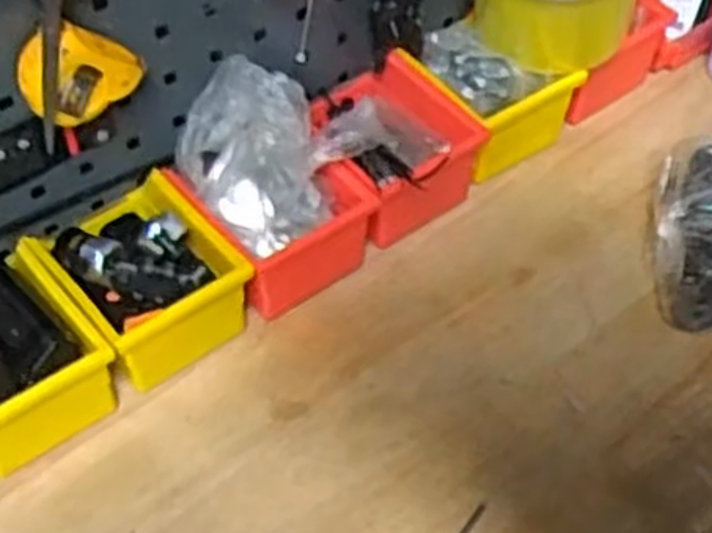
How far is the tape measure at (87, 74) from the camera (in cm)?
61.7
